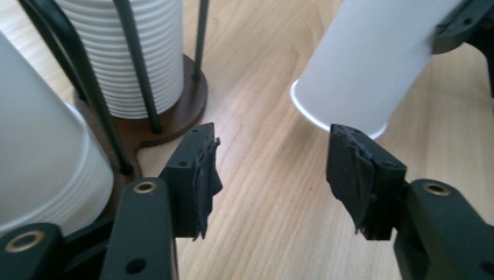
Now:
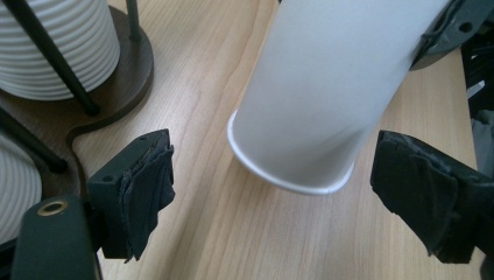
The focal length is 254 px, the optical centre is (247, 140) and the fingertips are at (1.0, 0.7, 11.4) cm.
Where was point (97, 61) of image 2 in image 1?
[167, 91]
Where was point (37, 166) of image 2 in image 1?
[112, 166]
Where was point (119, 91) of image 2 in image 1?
[178, 117]
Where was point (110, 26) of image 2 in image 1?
[180, 66]
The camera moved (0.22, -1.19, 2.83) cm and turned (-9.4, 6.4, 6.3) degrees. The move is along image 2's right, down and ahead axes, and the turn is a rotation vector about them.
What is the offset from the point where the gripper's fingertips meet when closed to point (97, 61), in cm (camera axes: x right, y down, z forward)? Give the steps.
Same point in image 1: (167, 91)
Lens distortion: small, but the parallax is too slight for a reliable depth
Depth by eye ~ 14.9 cm
Right of the camera = (x - centre x) * depth / focal length = (97 - 247) * 14.9 / 254 = -8.8 cm
Down from the camera = (y - centre y) * depth / focal length = (61 - 140) * 14.9 / 254 = -4.6 cm
Offset = (right, down, depth) - fingertips = (-8.8, -4.6, 14.9) - (1.0, 0.7, 11.4) = (-9.8, -5.3, 3.5) cm
Between the fingers? no
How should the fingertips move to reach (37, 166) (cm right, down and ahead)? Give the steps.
Same point in image 1: (112, 166)
Lens distortion: small
Without the rotation = (112, 166) rotated by (9.4, -6.4, -6.3) degrees = (76, 142)
Parallax in x = 76 - 37 = 39 px
Pixels from centre = 76 - 247 = -171 px
Depth = (focal length * move right - pixels from centre * move ahead) / parallax = (254 * 0.22 - (-171) * 2.83) / 39 = (55.88 - (-483.93)) / 39 = 539.81 / 39 = 13.8 cm
Right of the camera = (x - centre x) * depth / focal length = (37 - 247) * 13.8 / 254 = -11.4 cm
Down from the camera = (y - centre y) * depth / focal length = (166 - 140) * 13.8 / 254 = 1.4 cm
Offset = (right, down, depth) - fingertips = (-11.4, 1.4, 13.8) - (1.0, 0.7, 11.4) = (-12.4, 0.7, 2.4) cm
Between the fingers? no
